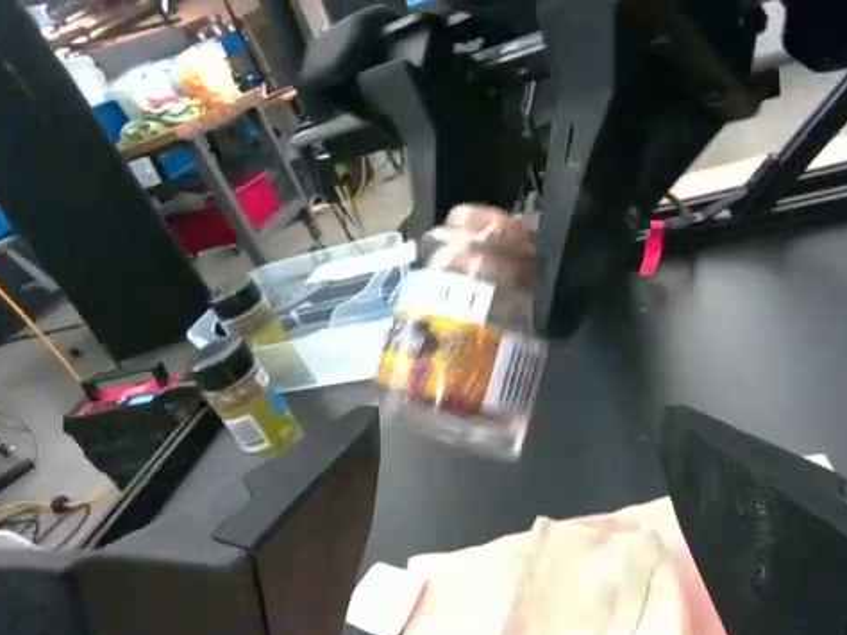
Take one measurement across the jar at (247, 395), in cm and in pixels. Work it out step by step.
Physical span ≈ 4.3 cm
Opposite edges: (220, 416), (269, 380)
Span in pixels = sqrt((269 - 220)^2 + (416 - 380)^2) = 61 px
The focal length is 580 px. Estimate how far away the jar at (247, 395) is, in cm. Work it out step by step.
Distance from the camera = focal length * physical span / span in pixels = 580 * 4.3 / 61 = 40.9 cm
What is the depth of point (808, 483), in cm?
7.2
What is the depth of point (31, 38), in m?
2.12
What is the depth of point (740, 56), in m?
0.13
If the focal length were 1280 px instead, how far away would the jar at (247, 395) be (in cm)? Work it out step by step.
Distance from the camera = focal length * physical span / span in pixels = 1280 * 4.3 / 61 = 90.2 cm
